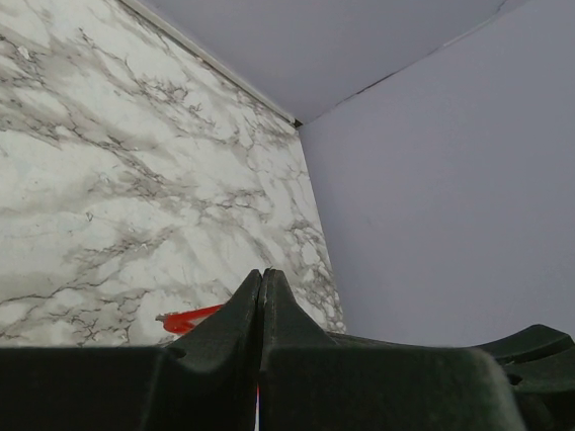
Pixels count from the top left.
<question>From where the camera sits, does the spot at pixel (146, 109) lie nearer than the spot at pixel (431, 60)? (yes/no)</question>
<answer>Yes.</answer>
<question>From where the camera sits, does the spot at pixel (98, 168) lie nearer than the spot at pixel (477, 117)? (yes/no)</question>
<answer>Yes.</answer>
<question>From where the camera sits, does the spot at pixel (343, 87) lie nearer than the spot at pixel (216, 333)? (yes/no)</question>
<answer>No.</answer>
<question>What's the distance between the spot at pixel (431, 60) and the spot at pixel (98, 168) in cm? Leave out the unit.</question>
<answer>62.5</answer>
<question>How far do you reckon the spot at pixel (163, 93) is from the spot at pixel (477, 117) in cm? Leave out the unit.</question>
<answer>50.6</answer>
<question>What's the range from the camera to the spot at pixel (163, 93) in cm? Leave out the unit.</question>
<answer>48.3</answer>
